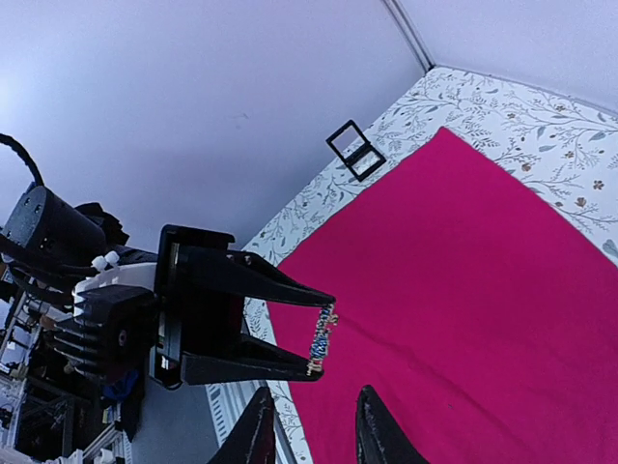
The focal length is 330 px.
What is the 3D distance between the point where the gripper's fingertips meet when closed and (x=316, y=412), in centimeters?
37.6

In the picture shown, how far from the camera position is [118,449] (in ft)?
2.077

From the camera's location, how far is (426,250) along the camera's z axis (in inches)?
17.93

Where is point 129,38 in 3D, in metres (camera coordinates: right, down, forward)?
(-0.352, -0.374, 0.499)

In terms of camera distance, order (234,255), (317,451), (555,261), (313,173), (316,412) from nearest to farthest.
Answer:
1. (234,255)
2. (555,261)
3. (317,451)
4. (316,412)
5. (313,173)

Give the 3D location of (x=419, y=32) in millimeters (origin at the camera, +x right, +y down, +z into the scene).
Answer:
(261, -475, 663)

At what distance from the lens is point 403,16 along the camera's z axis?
0.649 m

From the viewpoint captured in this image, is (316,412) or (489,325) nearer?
(489,325)

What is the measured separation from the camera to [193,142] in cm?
65.7

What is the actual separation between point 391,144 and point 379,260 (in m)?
0.266

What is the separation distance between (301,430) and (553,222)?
44.3 cm

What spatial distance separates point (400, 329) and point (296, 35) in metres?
0.601

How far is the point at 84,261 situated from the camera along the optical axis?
0.183m

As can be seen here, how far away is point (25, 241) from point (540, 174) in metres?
0.566

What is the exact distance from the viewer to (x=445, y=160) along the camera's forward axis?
522 mm

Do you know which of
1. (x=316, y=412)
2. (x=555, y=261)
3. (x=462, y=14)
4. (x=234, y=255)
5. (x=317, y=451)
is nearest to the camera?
(x=234, y=255)

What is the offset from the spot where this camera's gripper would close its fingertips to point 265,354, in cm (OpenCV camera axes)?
(-2.9, 2.3, 9.7)

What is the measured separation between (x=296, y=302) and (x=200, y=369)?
0.067 m

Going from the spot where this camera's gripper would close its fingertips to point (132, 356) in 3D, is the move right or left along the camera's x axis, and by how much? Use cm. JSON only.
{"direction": "left", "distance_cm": 8.5}

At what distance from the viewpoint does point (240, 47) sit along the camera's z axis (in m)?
0.593

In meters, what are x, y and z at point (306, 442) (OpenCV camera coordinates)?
(-0.006, 0.293, 0.392)

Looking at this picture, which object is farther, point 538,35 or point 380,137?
point 380,137

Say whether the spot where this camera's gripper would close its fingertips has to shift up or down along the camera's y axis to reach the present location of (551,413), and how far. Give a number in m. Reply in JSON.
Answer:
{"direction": "down", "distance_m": 0.133}

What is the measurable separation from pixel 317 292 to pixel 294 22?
636 millimetres

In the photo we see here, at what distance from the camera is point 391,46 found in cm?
70.2

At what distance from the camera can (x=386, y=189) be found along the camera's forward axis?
0.575m

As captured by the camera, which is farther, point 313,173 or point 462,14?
point 313,173
